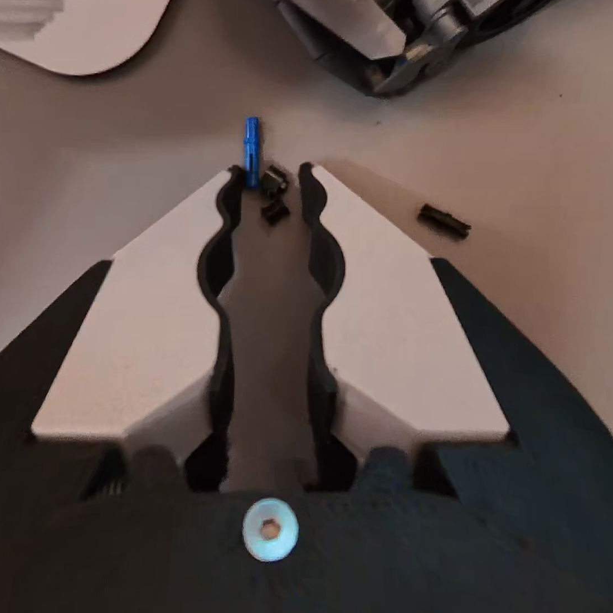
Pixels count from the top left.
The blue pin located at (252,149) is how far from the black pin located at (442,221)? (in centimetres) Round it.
roughly 7 cm
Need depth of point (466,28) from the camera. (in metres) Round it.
roughly 0.11 m
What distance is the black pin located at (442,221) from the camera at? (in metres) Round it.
roughly 0.15 m
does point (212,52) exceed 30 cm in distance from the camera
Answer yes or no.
no
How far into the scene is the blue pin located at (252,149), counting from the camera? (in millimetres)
roughly 141 mm
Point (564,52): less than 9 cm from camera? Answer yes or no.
no
